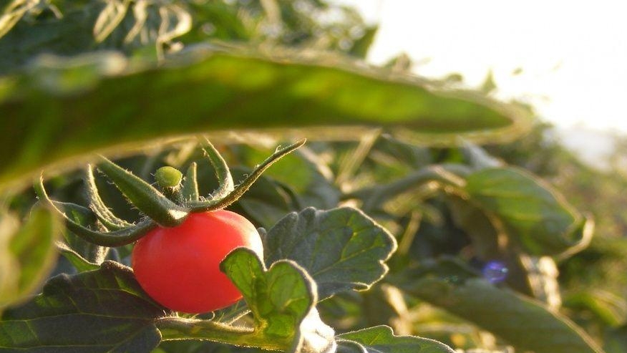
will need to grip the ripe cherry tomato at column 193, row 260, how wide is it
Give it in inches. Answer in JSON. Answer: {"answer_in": 1}
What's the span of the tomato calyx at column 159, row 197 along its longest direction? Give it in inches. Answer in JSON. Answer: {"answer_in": 2}
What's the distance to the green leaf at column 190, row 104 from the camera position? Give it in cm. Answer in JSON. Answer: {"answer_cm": 14}
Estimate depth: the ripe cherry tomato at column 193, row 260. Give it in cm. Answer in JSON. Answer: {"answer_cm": 21}
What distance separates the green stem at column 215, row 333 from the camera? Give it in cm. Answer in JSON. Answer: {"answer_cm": 21}
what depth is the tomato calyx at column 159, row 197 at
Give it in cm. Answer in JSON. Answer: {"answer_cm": 20}
